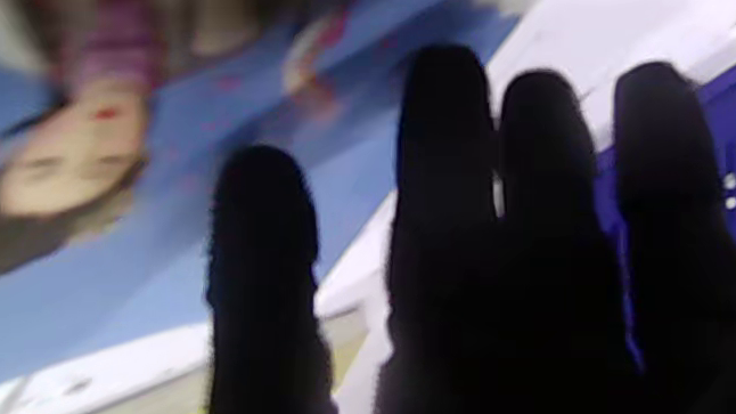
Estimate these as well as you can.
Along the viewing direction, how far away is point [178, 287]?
Somewhere near 6.2 in.
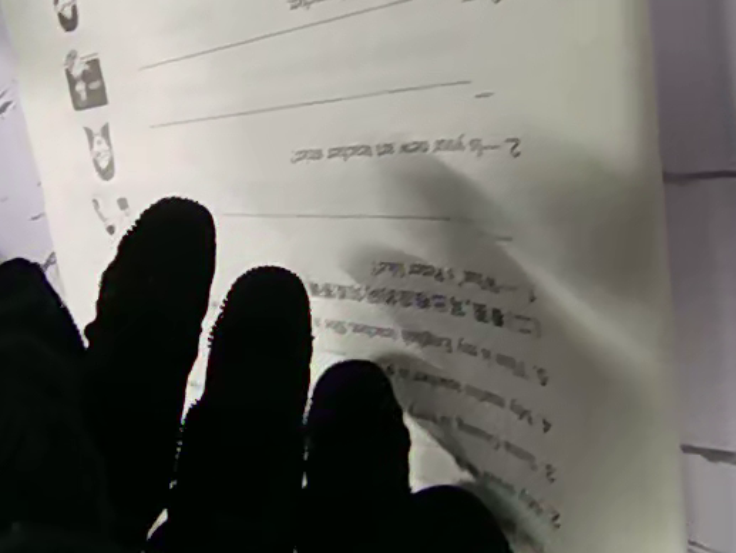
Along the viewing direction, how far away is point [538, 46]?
Somewhere near 5.2 in.
